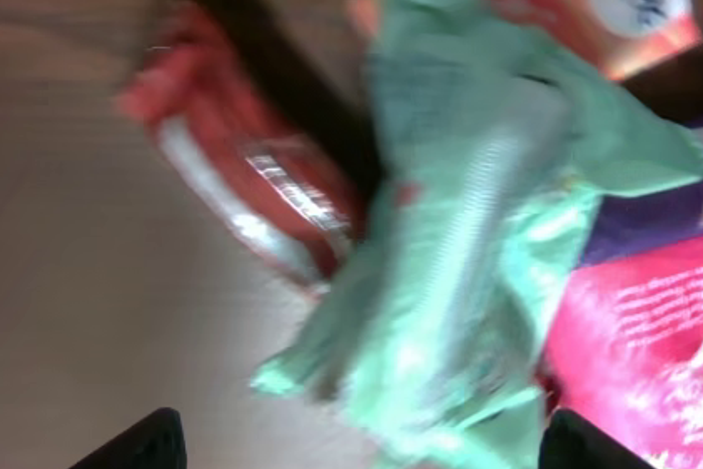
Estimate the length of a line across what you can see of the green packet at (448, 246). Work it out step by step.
True size ≈ 10.0 cm
Edge pixels: (358, 426), (554, 40)
Apparent size = √((554 - 358)² + (426 - 40)²) = 433 px
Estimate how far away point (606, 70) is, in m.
0.133
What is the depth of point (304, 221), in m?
0.160
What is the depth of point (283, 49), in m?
0.158
